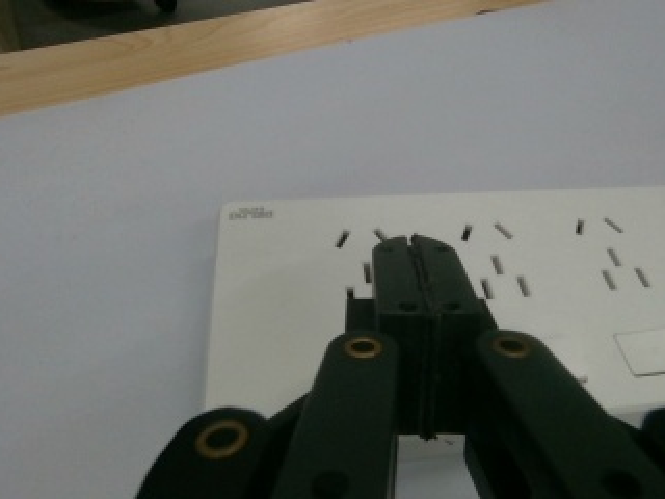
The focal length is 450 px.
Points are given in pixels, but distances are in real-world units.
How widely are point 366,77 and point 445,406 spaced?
21.7 centimetres

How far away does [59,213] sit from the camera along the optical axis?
19.1cm

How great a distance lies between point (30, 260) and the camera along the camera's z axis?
0.177m

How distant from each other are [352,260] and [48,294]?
0.362 feet

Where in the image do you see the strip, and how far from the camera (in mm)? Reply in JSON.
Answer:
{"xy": [649, 302], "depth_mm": 141}

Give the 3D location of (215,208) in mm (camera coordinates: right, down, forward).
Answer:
(-49, -17, 194)

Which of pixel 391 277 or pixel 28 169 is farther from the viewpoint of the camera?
pixel 28 169

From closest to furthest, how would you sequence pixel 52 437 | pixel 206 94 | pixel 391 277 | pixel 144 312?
pixel 391 277 < pixel 52 437 < pixel 144 312 < pixel 206 94

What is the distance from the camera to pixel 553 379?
6.3 cm

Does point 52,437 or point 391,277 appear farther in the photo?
point 52,437

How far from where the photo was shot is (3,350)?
0.155 meters

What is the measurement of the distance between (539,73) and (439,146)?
101 mm

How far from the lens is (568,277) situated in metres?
0.147

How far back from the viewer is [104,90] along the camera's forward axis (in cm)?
27.5

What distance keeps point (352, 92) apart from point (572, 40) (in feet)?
0.548

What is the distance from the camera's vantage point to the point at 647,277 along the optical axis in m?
0.147

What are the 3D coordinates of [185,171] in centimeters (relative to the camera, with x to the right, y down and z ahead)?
(-6.5, -3.5, 20.7)

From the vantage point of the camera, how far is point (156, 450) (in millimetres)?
137
